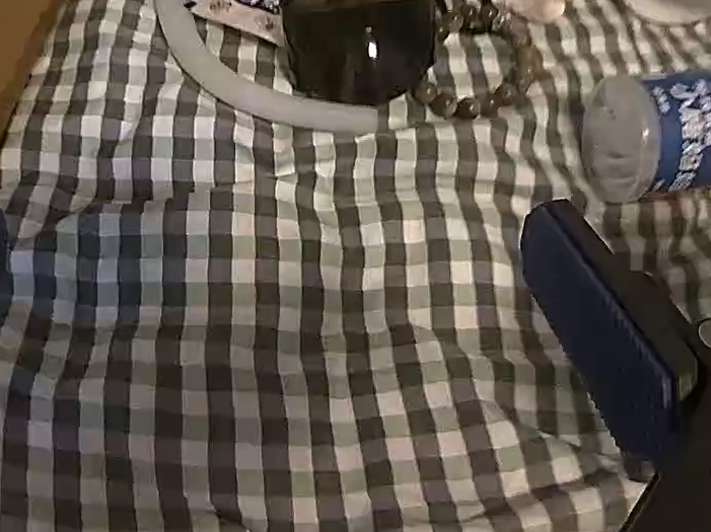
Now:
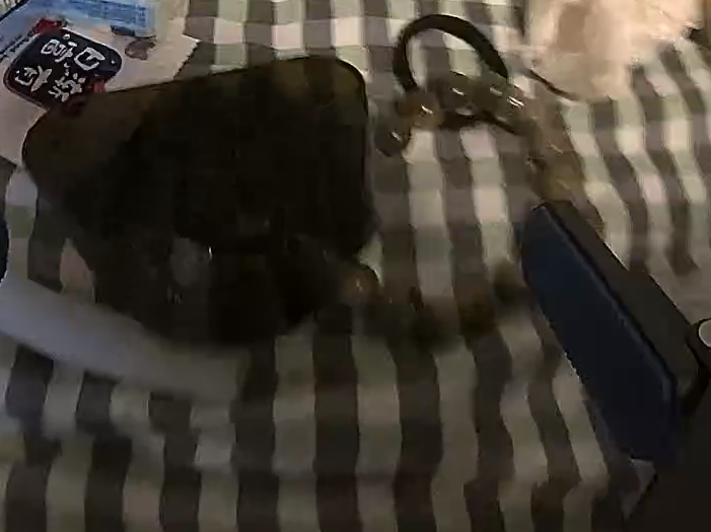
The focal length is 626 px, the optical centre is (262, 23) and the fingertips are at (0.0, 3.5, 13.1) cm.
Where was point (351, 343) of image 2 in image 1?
[426, 116]
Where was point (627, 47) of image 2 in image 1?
out of view
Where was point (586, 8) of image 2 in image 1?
out of view
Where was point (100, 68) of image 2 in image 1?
out of view
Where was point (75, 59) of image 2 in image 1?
out of view
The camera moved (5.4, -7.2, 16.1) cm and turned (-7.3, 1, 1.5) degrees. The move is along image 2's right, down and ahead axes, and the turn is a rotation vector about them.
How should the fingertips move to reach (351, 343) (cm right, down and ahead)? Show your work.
Match in image 1: (426, 116)
Lens distortion: too large to triangulate
Depth by eye ≈ 13.7 cm
Right of the camera ≈ 2.2 cm
Down from the camera ≈ 7.8 cm
From the fingertips = (right, down, depth) − fingertips = (2.2, 7.8, 13.7) − (0.0, 3.5, 13.1) = (2.2, 4.3, 0.6) cm
If I closed now, would that point be between the fingertips? no
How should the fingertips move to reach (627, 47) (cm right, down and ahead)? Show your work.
Match in image 1: out of view, so can't triangulate
Depth by eye ≈ 16.5 cm
Right of the camera ≈ 11.0 cm
Down from the camera ≈ 0.7 cm
From the fingertips = (right, down, depth) − fingertips = (11.0, 0.7, 16.5) − (0.0, 3.5, 13.1) = (11.0, -2.8, 3.4) cm
If I closed now, would that point be between the fingertips? no
